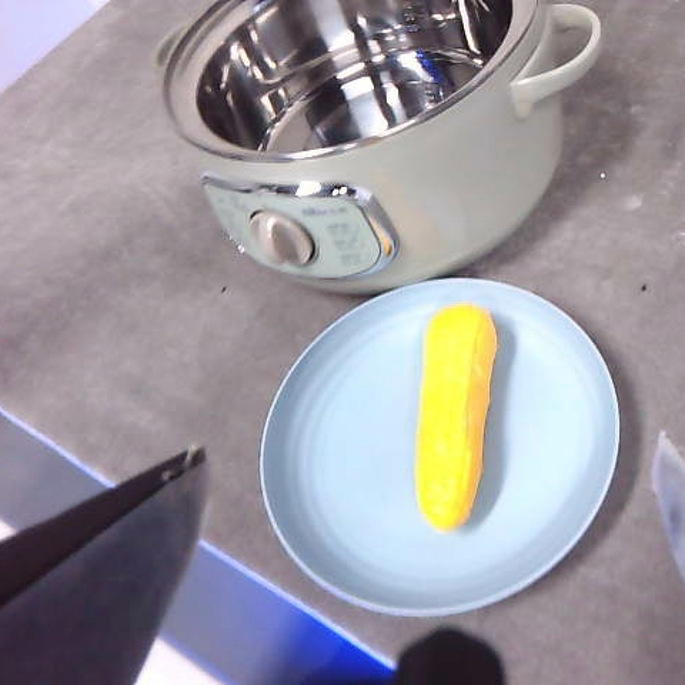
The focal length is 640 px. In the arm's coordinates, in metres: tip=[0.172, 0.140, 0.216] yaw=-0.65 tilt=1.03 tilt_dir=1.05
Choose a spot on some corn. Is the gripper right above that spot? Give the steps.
Corn: pixel (460, 343)
Spot straight below the gripper: (527, 666)
Gap right in the image ≈ -0.022 m
Gap up in the image ≈ 0.158 m
Image right, in the arm's axes = (cos(yaw), sin(yaw)) = (cos(-0.65), sin(-0.65)) = (0.796, -0.605)
Image up, in the arm's axes = (-sin(yaw), cos(yaw)) = (0.605, 0.796)
Move = gap right * image right + gap up * image up = -0.022 * (0.796, -0.605) + 0.158 * (0.605, 0.796) = (0.078, 0.139) m
Target = tip + move = (0.172, 0.140) + (0.078, 0.139) = (0.250, 0.279) m
Distance to move = sqrt(0.078^2 + 0.139^2) = 0.159 m
Lined up (within 0.02 m)? 0.159 >= 0.02, so no
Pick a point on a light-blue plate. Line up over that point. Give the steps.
Light-blue plate: pixel (348, 521)
Spot straight below the gripper: (527, 666)
Gap right in the image ≈ -0.093 m
Gap up in the image ≈ 0.075 m
Image right, in the arm's axes = (cos(yaw), sin(yaw)) = (cos(-0.65), sin(-0.65)) = (0.796, -0.605)
Image up, in the arm's axes = (-sin(yaw), cos(yaw)) = (0.605, 0.796)
Move = gap right * image right + gap up * image up = -0.093 * (0.796, -0.605) + 0.075 * (0.605, 0.796) = (-0.029, 0.116) m
Target = tip + move = (0.172, 0.140) + (-0.029, 0.116) = (0.143, 0.256) m
Distance to move = sqrt((-0.029)^2 + 0.116^2) = 0.120 m
Lined up before moving (within 0.02 m)? 0.120 >= 0.02, so no
